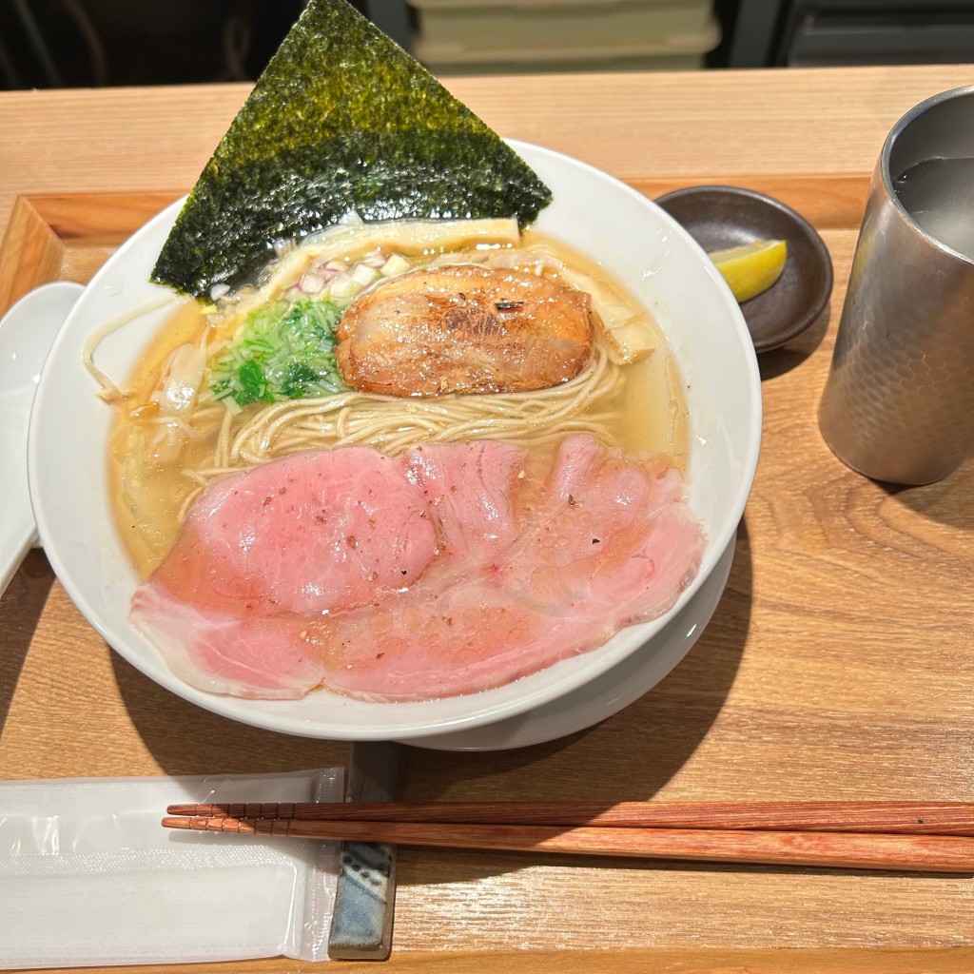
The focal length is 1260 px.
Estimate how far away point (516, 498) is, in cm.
38.6
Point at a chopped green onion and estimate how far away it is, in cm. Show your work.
Position in the image: (280, 355)
Edge pixels: (210, 389), (340, 316)
Size in pixels = sqrt((340 - 210)^2 + (389 - 316)^2) = 149 px
Real size: about 5.0 cm
Distance from the camera = focal length * real size / size in pixels = 1260 * 5.0 / 149 = 42.3 cm
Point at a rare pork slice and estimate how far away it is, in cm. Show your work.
Position in the image: (452, 586)
Edge pixels: (132, 610), (701, 532)
Size in pixels = sqrt((701 - 132)^2 + (610 - 532)^2) = 574 px
Real size: about 16.9 cm
Distance from the camera = focal length * real size / size in pixels = 1260 * 16.9 / 574 = 37.1 cm
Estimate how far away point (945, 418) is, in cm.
38.8
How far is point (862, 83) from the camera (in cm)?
52.2
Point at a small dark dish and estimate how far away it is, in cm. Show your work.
Position in the image: (761, 224)
Edge pixels: (700, 186), (815, 317)
Size in pixels = sqrt((815 - 700)^2 + (317 - 186)^2) = 174 px
Real size: about 6.3 cm
Distance from the camera = focal length * real size / size in pixels = 1260 * 6.3 / 174 = 45.6 cm
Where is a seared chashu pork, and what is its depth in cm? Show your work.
Position in the image: (463, 332)
Edge pixels: (339, 340), (591, 326)
Size in pixels = sqrt((591 - 339)^2 + (340 - 326)^2) = 252 px
Real size: about 8.3 cm
Distance from the camera = focal length * real size / size in pixels = 1260 * 8.3 / 252 = 41.5 cm
